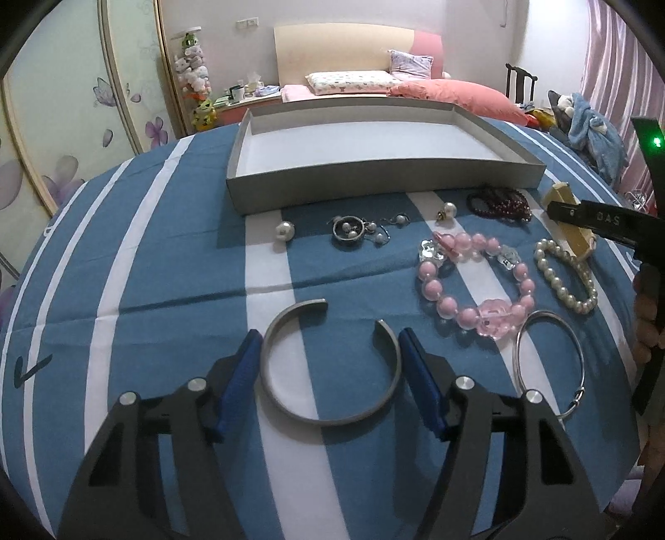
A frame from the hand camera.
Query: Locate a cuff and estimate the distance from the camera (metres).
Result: (x=328, y=365), 0.117 meters
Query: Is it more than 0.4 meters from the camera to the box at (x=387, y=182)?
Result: No
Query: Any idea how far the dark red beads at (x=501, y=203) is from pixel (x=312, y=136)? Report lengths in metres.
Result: 0.222 meters
